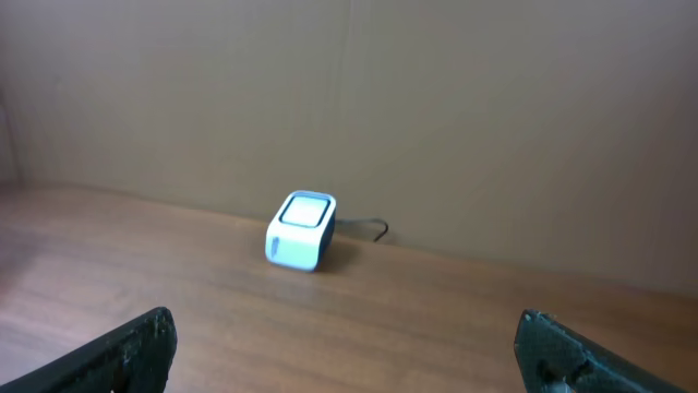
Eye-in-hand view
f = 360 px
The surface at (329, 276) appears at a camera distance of 54.3 centimetres.
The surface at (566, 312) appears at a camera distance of 49.1 centimetres.
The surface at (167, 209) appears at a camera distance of 74.9 centimetres.
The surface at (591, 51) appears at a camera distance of 49.3 centimetres.
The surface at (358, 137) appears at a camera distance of 62.5 centimetres.
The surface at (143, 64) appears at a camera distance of 69.9 centimetres.
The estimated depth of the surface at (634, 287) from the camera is 56.3 centimetres.
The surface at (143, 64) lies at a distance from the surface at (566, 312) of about 85.5 centimetres.
